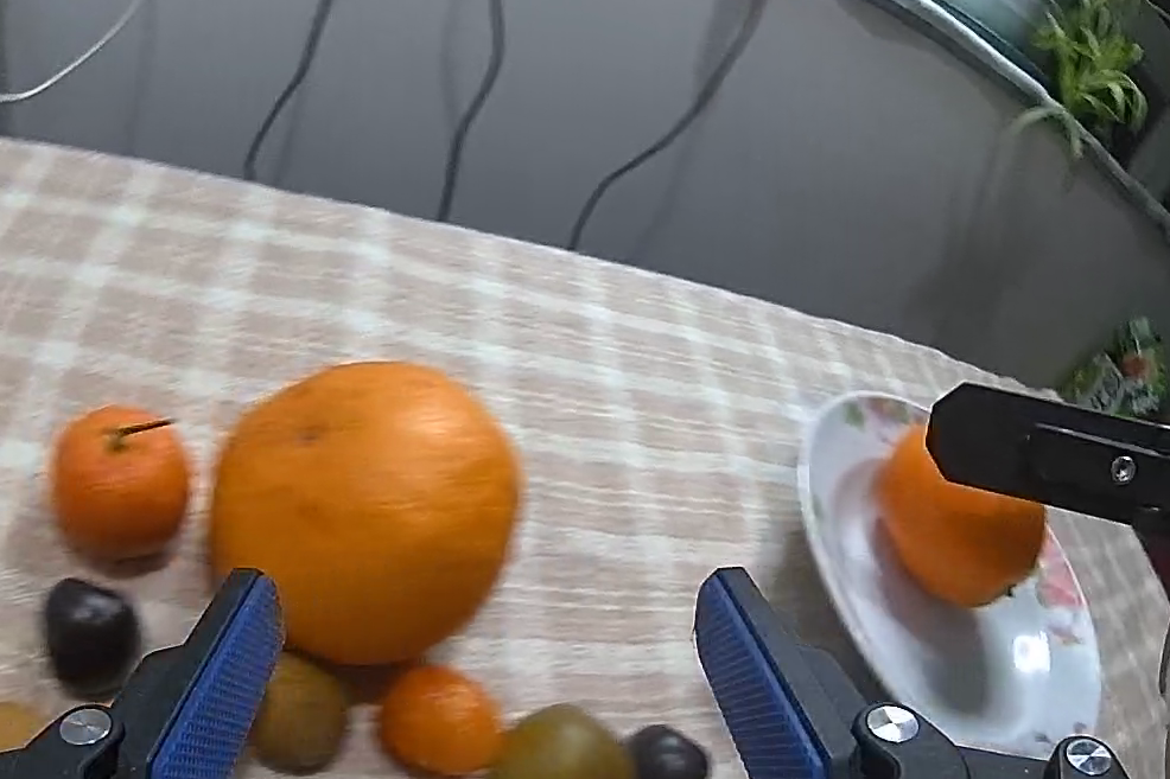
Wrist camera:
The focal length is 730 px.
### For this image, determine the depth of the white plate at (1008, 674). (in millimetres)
228 mm

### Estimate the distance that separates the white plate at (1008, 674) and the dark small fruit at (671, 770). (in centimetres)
18.6 cm

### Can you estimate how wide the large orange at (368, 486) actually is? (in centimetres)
6.4 cm

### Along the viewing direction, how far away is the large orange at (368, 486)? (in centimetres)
13.9 cm

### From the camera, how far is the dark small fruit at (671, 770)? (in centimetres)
15.6 cm

